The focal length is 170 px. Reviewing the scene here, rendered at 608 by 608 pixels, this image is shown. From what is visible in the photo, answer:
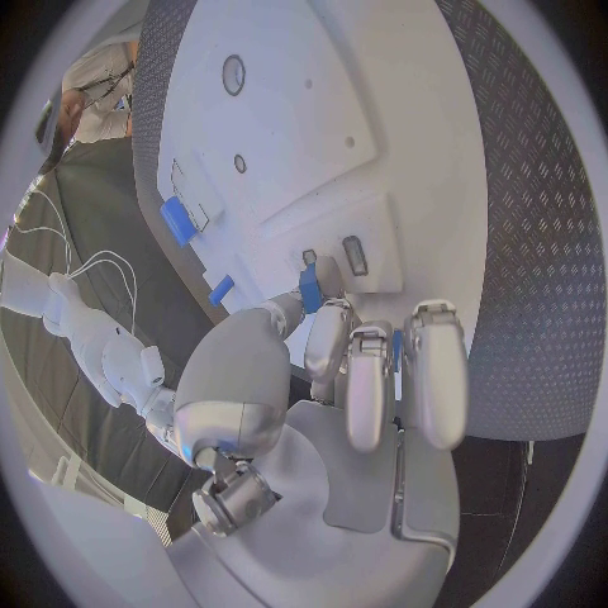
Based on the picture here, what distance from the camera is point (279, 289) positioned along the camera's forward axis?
0.194 meters

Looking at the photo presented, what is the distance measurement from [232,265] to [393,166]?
216mm

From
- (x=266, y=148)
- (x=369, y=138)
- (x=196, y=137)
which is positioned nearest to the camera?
(x=369, y=138)

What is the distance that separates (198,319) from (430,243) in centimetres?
108.5

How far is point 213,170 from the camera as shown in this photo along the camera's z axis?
0.134 meters

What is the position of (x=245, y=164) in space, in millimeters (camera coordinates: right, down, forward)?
(-47, -87, 109)

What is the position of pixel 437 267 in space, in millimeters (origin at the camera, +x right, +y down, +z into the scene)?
(78, -18, 84)

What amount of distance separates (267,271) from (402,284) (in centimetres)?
13.6

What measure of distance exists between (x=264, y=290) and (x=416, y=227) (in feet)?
0.586

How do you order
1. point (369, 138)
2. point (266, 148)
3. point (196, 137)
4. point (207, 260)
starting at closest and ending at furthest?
point (369, 138) → point (266, 148) → point (196, 137) → point (207, 260)

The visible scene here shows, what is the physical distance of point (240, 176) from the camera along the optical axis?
0.394 ft

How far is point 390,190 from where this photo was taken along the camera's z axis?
77 mm

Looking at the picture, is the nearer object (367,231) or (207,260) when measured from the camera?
(367,231)

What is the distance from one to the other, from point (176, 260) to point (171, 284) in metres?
0.447

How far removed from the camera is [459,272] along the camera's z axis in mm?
76

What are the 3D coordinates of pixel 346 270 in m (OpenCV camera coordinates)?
(0.029, -0.020, 0.120)

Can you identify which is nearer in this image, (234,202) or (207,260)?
(234,202)

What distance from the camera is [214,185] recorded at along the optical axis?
5.80 inches

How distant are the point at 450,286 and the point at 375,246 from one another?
52 mm

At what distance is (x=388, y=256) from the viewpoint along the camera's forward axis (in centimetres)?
9.6

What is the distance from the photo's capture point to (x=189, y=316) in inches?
33.85

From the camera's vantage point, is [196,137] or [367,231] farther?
[196,137]

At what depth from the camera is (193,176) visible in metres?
0.137
